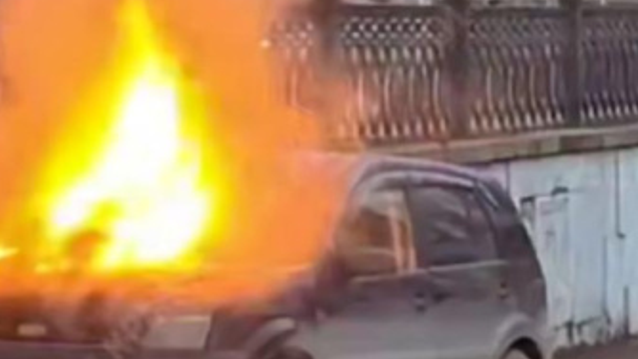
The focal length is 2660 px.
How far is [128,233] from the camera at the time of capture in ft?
39.8

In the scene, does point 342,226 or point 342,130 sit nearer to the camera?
point 342,226

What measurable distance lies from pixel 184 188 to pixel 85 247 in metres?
0.71

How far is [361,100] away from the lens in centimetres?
1875

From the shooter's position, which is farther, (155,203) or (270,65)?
(270,65)

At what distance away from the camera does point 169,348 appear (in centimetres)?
1153

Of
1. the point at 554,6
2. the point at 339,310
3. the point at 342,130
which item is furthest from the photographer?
the point at 554,6

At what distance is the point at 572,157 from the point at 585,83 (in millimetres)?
1255

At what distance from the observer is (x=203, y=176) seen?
1261 cm

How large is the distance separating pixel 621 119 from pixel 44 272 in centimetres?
1163

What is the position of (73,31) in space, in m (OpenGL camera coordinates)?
(-1.34, 0.81, -14.49)

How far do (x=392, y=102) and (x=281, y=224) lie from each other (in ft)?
22.9

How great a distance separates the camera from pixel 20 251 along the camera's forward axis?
12.2 meters

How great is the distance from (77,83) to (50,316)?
280 centimetres

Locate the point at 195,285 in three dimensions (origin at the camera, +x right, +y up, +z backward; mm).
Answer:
(-545, -469, -11733)

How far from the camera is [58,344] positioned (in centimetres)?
1157

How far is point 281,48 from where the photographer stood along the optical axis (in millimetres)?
17389

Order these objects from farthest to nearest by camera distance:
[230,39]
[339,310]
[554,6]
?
[554,6]
[230,39]
[339,310]

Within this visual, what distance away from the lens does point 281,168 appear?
41.2 feet

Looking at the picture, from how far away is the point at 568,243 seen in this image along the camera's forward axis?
69.2ft

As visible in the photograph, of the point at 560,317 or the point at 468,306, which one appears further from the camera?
the point at 560,317

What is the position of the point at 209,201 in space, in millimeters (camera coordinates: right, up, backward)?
(-514, -103, -12434)

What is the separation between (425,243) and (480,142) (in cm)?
693
